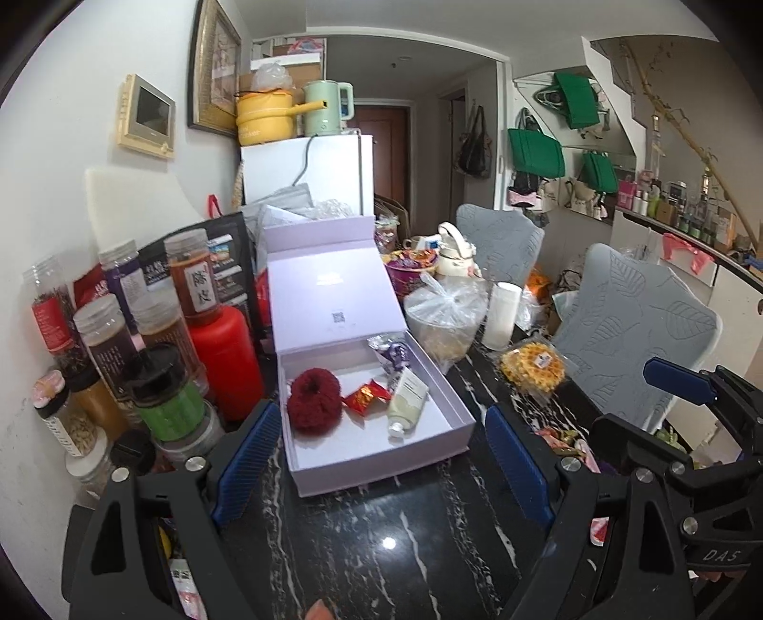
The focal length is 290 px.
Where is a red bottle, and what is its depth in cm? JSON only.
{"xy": [223, 343], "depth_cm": 33.5}
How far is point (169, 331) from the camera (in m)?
0.249
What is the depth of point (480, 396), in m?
0.437
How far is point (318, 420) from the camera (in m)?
0.358
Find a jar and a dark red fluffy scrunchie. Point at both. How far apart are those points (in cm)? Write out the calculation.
Jar: pixel (189, 259), depth ≈ 29.1 cm
Dark red fluffy scrunchie: pixel (314, 405), depth ≈ 36.2 cm
Offset in the image plane ≈ 23.2 cm
Depth offset = 36.2 - 29.1 = 7.1 cm
Straight-line distance = √(offset in the image plane² + depth offset²) = √(23.2² + 7.1²) = 24.3 cm
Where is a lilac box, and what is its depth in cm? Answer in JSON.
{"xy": [332, 295], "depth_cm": 51.0}
